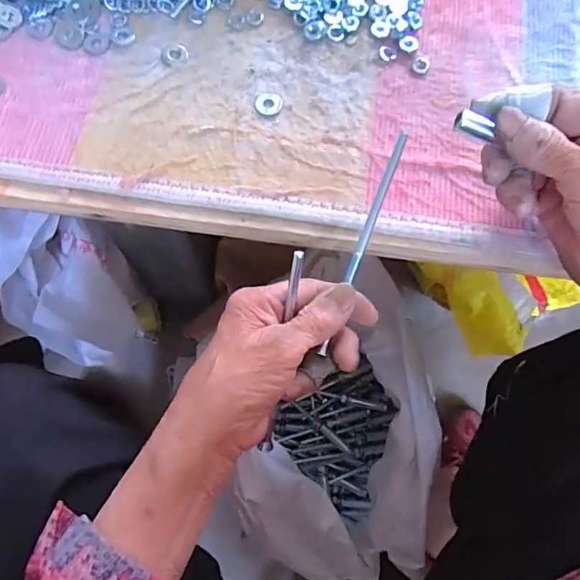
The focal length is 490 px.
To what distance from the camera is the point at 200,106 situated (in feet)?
1.154

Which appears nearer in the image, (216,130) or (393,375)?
(216,130)

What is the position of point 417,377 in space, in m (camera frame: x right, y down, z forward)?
(0.129, 0.089, 0.492)

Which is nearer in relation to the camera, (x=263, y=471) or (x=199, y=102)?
(x=199, y=102)

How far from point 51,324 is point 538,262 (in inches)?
20.79

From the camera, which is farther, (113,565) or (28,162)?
(28,162)

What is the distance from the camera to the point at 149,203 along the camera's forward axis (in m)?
0.325

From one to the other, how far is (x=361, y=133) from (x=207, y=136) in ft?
0.358

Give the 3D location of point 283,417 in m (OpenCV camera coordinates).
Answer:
(-0.008, 0.166, 0.634)

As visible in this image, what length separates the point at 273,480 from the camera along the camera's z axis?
16.85 inches

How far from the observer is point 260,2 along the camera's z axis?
38.8 centimetres

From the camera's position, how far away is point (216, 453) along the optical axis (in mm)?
263

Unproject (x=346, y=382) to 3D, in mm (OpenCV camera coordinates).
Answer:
(74, 122, 644)

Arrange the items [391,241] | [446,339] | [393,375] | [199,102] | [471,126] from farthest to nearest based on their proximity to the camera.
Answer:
[446,339] > [393,375] > [199,102] > [391,241] > [471,126]

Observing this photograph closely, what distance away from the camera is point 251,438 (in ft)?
0.923

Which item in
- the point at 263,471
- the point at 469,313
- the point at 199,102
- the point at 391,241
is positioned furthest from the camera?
the point at 469,313

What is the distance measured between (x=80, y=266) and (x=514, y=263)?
1.566ft

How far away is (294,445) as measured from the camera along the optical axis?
61.7 centimetres

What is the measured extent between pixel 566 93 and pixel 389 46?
15.6 centimetres

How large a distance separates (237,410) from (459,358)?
0.608m

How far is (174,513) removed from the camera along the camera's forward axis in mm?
259

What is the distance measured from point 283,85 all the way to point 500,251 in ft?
0.642

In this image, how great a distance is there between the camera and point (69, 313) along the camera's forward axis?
1.972 feet
